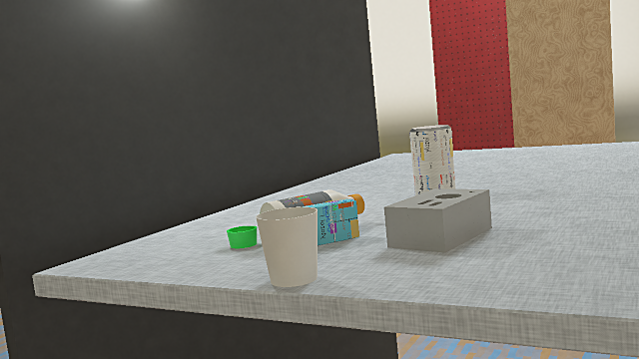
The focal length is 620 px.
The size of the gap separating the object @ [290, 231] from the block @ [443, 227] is 114 mm.
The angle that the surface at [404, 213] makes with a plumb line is 0°.
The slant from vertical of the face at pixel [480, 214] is 0°.
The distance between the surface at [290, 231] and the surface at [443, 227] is 184 mm.
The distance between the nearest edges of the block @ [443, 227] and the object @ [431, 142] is 144 mm.
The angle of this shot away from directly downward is 83°.
